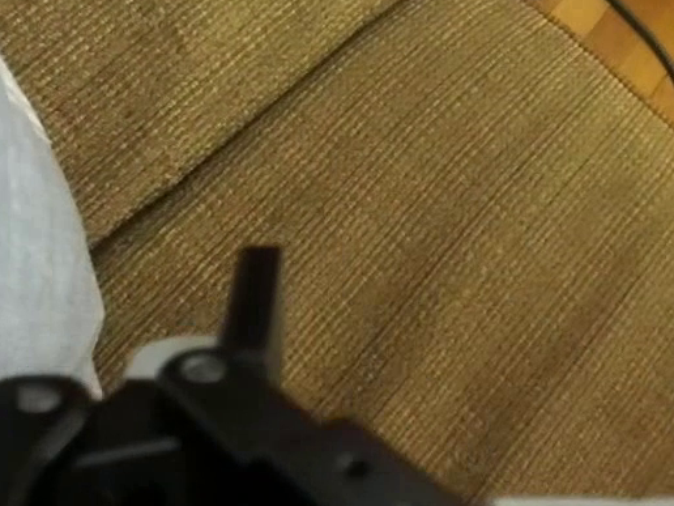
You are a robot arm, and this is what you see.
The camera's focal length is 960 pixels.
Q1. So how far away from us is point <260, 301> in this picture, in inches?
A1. 5.5 in

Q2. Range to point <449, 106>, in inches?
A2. 18.6 in

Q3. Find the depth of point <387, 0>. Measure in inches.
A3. 19.3 in

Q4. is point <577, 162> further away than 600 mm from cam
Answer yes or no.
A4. no

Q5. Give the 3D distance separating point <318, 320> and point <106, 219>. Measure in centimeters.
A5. 10.1 cm

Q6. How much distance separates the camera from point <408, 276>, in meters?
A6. 0.440 m

